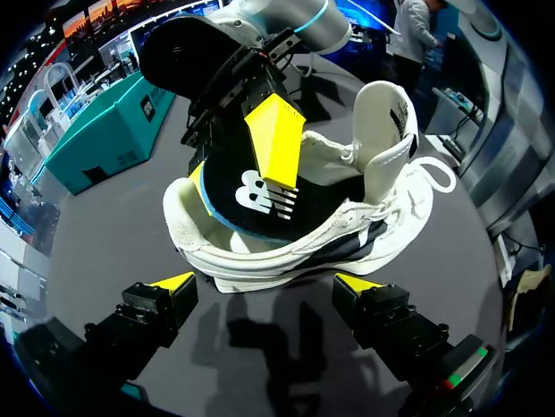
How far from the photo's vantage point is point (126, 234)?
223 millimetres

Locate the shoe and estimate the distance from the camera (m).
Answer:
[253,267], 0.122 m

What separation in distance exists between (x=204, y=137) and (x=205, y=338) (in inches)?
7.78

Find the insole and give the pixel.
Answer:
[254,195]

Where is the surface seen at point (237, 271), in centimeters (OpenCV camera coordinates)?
(-2.9, 4.6, 13.1)

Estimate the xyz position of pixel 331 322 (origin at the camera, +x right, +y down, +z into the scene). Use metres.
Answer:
(0.056, 0.117, 0.164)

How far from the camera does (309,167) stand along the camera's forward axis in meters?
0.154

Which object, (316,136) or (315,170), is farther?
(315,170)

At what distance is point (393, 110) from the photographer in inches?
3.33

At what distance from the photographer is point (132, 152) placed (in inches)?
10.90

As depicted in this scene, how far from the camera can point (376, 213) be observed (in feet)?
0.403

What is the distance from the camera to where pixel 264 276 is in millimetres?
144

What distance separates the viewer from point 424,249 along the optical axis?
19.3 centimetres

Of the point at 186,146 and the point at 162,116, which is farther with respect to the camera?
the point at 162,116

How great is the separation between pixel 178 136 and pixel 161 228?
0.214m

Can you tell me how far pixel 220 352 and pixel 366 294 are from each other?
0.168 metres

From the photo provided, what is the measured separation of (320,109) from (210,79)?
0.993 feet

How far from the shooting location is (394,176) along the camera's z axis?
94mm

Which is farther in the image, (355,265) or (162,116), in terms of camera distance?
(162,116)
